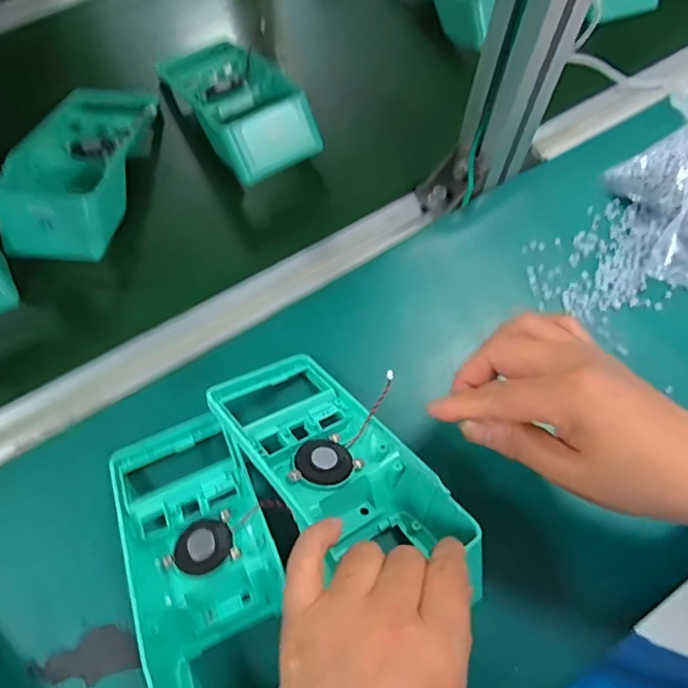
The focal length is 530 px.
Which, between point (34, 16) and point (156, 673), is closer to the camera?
point (156, 673)

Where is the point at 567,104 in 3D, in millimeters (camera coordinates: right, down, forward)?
(220, -236, 523)

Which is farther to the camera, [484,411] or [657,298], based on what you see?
[657,298]

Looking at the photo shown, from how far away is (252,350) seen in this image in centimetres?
41.5

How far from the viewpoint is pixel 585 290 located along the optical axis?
0.411 m

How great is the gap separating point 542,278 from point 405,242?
0.374 feet

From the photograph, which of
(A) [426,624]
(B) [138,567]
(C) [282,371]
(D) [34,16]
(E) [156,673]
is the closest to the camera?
(A) [426,624]

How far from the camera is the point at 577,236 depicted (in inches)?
16.94

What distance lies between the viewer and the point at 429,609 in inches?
8.64

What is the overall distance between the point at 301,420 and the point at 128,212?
23.7cm

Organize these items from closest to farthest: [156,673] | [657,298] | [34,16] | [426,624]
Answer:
[426,624] → [156,673] → [657,298] → [34,16]

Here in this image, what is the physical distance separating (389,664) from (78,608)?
21.2cm

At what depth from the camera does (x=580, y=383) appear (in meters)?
0.241

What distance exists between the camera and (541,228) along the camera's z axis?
1.414ft

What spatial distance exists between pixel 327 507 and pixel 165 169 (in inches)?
12.81

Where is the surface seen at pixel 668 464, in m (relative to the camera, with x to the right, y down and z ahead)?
(0.144, 0.054, 0.236)

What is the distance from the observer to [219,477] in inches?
13.02

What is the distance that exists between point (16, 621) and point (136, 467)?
0.352ft

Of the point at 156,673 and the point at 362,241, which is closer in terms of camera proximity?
the point at 156,673

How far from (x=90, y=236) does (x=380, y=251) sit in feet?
0.740

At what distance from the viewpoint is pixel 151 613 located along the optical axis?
28.8 centimetres

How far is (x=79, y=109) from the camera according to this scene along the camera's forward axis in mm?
474

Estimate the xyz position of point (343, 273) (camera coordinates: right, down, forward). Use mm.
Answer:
(0, -59, 449)
